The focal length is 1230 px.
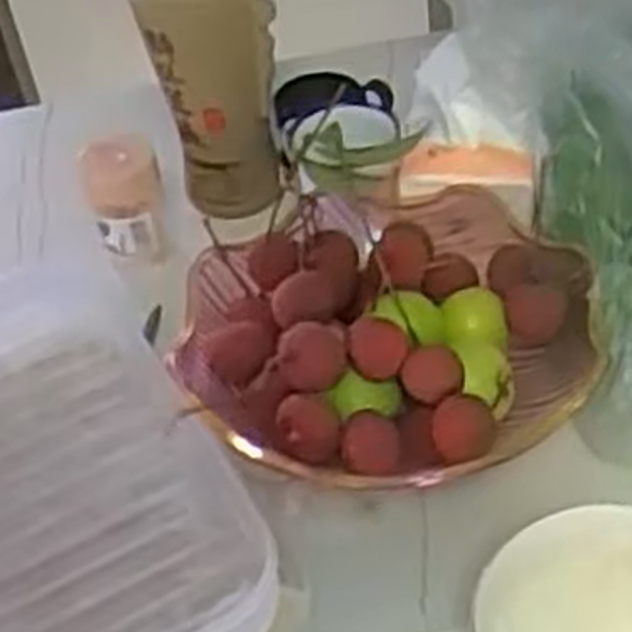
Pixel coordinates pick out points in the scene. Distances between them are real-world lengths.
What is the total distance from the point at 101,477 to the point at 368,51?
493mm

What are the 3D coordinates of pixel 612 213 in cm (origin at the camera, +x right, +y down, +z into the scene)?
(18.0, -6.3, 73.6)

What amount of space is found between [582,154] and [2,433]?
365mm

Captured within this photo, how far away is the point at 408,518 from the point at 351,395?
0.079m

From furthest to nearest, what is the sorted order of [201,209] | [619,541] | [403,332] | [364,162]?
[201,209] → [364,162] → [403,332] → [619,541]

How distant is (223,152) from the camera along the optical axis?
820mm

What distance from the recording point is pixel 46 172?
944 mm

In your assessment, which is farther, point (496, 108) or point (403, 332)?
point (496, 108)

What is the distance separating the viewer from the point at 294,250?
72.1 centimetres

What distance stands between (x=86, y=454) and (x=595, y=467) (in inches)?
10.90

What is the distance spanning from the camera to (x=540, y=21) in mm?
752

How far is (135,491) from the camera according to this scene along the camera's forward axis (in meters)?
0.635

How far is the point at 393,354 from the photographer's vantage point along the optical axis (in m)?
0.658

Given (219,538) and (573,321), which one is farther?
(573,321)

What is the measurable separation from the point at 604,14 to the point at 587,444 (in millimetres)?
260

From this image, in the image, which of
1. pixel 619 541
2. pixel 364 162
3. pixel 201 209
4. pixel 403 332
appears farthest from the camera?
pixel 201 209

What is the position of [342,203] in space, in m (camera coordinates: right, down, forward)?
(0.017, -0.069, 0.754)

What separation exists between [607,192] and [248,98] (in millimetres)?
235

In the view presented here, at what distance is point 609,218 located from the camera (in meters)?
0.736

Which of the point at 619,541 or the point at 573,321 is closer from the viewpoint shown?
the point at 619,541

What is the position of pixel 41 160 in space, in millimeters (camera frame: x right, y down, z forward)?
(-206, -116, 947)

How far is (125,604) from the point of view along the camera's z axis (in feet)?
1.953

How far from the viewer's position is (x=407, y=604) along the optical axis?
651 millimetres
